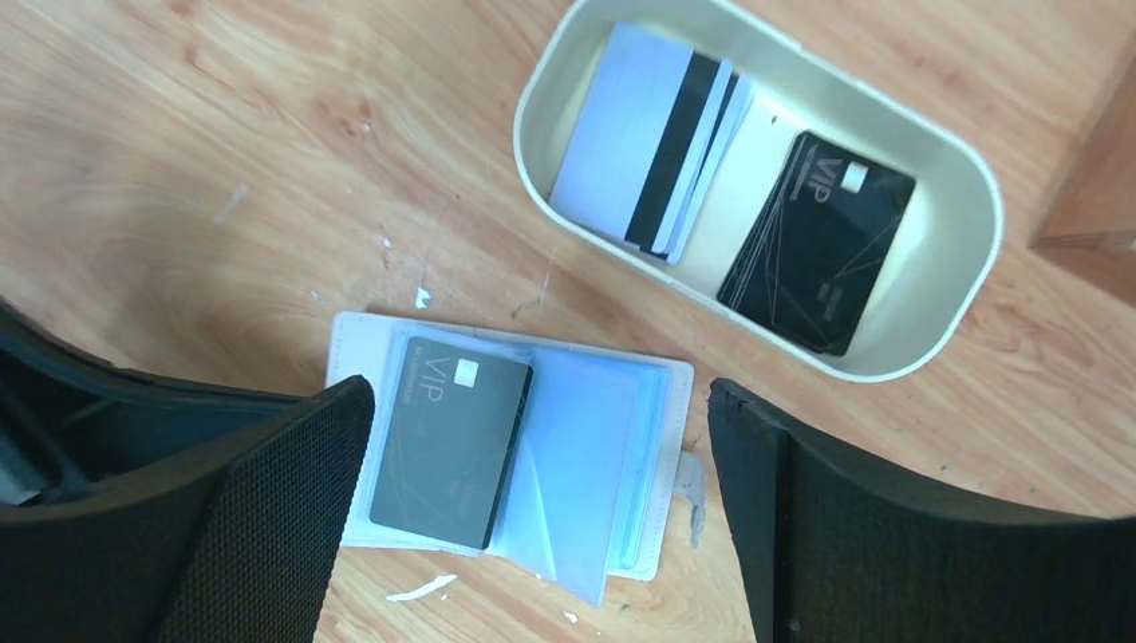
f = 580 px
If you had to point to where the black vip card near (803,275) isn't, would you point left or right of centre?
left
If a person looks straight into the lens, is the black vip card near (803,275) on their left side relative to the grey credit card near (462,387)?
yes
